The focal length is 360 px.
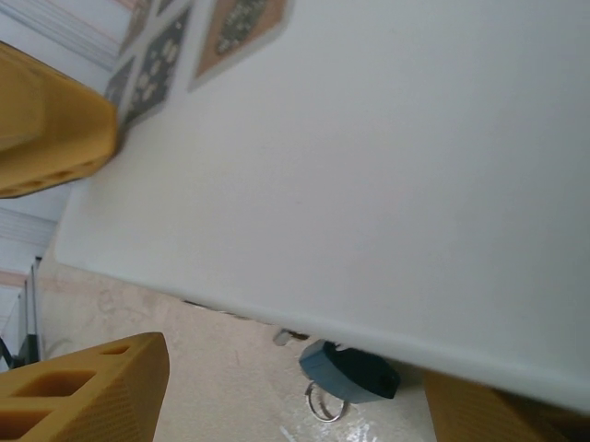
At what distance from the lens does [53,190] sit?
62.4 cm

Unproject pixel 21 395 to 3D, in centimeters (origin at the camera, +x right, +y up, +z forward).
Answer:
(-4.9, -3.2, 6.5)

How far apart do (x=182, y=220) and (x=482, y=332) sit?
5.6 centimetres

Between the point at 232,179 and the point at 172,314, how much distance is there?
19.7cm

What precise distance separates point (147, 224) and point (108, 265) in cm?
2.2

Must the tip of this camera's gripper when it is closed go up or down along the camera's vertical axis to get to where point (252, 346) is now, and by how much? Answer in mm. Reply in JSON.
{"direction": "down", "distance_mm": 27}

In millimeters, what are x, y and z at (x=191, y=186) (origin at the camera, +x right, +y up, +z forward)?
(-20, 6, 72)

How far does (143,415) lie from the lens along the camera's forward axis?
0.268 feet

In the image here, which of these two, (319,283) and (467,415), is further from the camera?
(467,415)

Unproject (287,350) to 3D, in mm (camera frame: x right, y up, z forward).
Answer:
(-2, -56, 155)

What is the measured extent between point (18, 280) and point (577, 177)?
808 millimetres

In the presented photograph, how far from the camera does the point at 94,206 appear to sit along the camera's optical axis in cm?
12.0

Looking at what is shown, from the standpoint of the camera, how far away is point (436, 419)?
88 millimetres

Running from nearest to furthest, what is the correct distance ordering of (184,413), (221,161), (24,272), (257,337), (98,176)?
(221,161)
(98,176)
(257,337)
(184,413)
(24,272)

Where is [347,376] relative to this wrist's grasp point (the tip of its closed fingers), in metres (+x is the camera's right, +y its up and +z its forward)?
(0.015, -0.013, 0.013)

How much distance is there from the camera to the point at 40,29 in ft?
1.81

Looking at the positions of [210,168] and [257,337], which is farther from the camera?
[257,337]

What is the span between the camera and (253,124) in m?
0.06

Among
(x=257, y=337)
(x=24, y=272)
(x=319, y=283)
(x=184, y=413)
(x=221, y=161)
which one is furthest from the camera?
(x=24, y=272)

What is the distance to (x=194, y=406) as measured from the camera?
18.9 cm

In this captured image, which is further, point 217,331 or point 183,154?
point 217,331

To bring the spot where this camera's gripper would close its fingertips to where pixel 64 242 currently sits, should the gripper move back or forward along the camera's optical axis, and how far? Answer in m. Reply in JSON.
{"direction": "forward", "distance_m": 0.043}

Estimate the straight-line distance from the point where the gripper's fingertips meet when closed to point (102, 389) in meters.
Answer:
0.04

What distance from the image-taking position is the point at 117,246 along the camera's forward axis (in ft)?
0.31

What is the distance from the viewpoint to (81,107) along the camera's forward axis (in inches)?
4.35

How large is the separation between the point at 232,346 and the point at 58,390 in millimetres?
112
